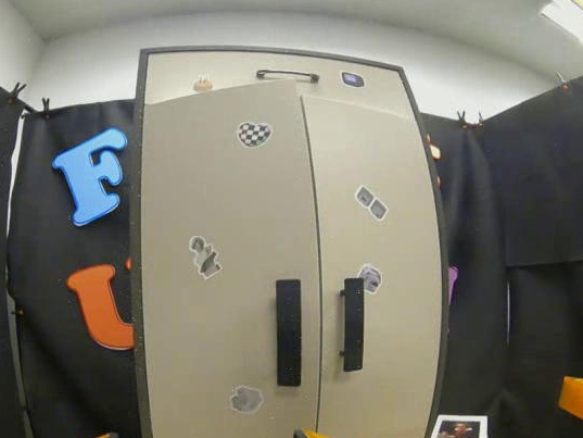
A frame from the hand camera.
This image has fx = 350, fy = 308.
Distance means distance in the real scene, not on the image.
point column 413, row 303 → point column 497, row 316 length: 89.2 cm
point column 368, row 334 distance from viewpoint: 47.6 cm
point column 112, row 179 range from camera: 100.7 cm
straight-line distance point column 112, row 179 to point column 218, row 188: 72.1 cm
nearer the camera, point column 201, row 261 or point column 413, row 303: point column 201, row 261
